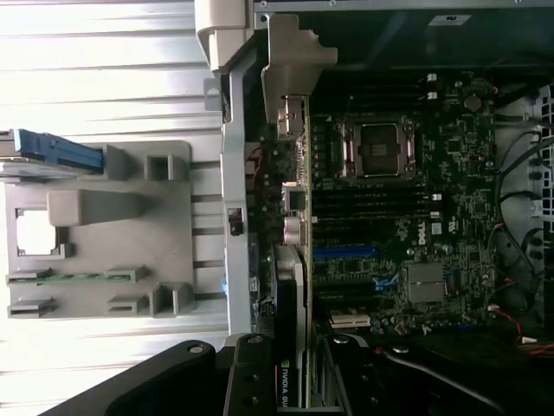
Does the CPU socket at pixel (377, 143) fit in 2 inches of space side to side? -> No
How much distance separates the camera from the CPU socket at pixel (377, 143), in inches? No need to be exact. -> Around 16 inches
